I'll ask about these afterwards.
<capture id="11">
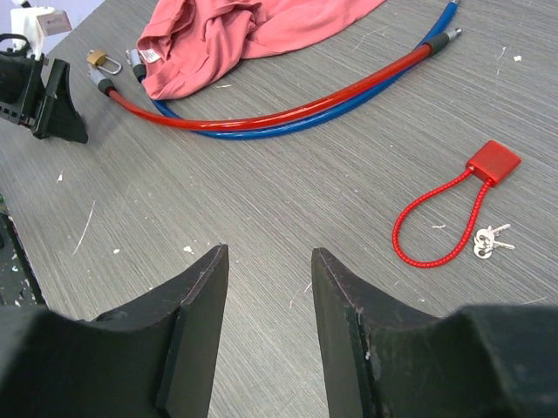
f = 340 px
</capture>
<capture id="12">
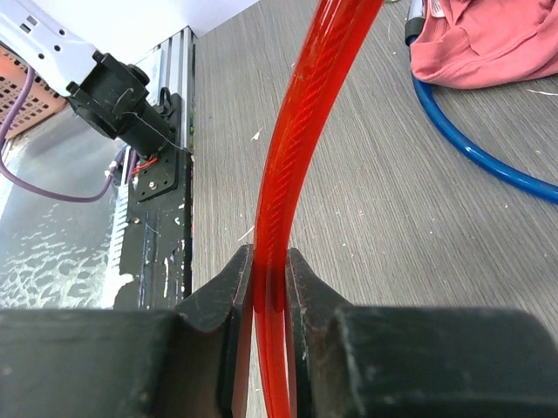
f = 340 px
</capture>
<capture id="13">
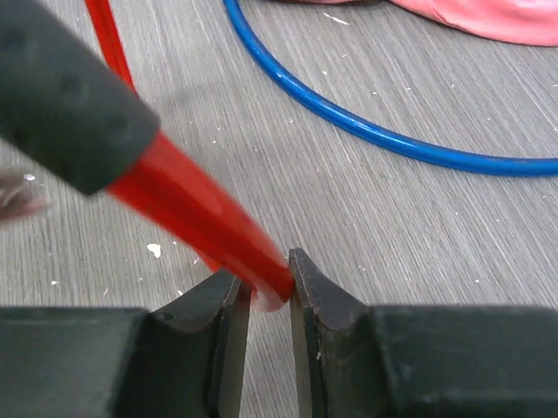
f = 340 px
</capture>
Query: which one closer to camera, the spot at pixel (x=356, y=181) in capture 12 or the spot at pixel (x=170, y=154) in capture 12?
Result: The spot at pixel (x=356, y=181) in capture 12
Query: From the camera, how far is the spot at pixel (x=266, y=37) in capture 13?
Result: 28.3 cm
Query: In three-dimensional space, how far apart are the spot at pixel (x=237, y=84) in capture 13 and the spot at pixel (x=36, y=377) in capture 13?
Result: 26.0 cm
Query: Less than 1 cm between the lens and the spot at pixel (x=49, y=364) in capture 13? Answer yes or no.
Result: No
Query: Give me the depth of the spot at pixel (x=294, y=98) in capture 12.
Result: 8.7 cm
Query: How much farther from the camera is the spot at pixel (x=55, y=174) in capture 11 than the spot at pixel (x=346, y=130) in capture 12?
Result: 16.2 cm
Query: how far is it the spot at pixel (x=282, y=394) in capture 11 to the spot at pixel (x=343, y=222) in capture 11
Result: 17.5 cm
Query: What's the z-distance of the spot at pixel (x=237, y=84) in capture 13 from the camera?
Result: 26.4 cm
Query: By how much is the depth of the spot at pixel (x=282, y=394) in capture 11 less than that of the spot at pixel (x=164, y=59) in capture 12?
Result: 35.3 cm
